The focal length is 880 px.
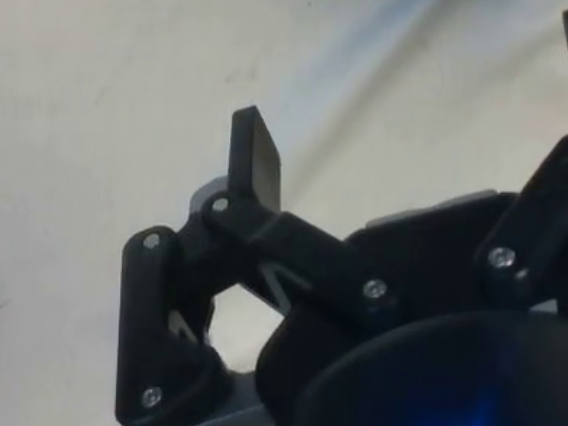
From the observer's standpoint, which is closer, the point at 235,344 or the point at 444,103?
the point at 444,103

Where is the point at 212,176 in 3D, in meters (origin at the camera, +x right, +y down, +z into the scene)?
(-0.050, -0.026, 0.614)

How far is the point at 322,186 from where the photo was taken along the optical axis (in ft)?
2.093

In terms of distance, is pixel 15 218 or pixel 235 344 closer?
pixel 15 218

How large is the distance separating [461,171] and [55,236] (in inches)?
11.73

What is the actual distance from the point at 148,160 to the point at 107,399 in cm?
20.6

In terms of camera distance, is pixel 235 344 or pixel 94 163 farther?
pixel 235 344

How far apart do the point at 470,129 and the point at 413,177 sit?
0.054 metres

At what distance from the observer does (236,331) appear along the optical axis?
2.242ft

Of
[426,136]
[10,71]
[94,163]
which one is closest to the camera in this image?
[10,71]

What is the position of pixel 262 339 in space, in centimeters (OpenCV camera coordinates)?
(-1.6, 9.9, 69.0)

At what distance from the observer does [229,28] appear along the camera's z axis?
0.566m

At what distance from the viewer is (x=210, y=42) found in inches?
22.37

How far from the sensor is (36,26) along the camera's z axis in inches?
21.25

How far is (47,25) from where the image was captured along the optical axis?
0.541m

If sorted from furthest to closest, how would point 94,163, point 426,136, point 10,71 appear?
point 426,136 → point 94,163 → point 10,71

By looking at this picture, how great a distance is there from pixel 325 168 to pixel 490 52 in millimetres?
140

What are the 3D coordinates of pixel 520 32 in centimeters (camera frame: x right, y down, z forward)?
(16.4, -12.5, 60.9)

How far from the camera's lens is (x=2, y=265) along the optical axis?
2.012 ft

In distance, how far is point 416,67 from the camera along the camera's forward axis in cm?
60.6

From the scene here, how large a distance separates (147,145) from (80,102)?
0.173 ft

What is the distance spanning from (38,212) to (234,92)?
0.156 metres

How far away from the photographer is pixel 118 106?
0.576 meters
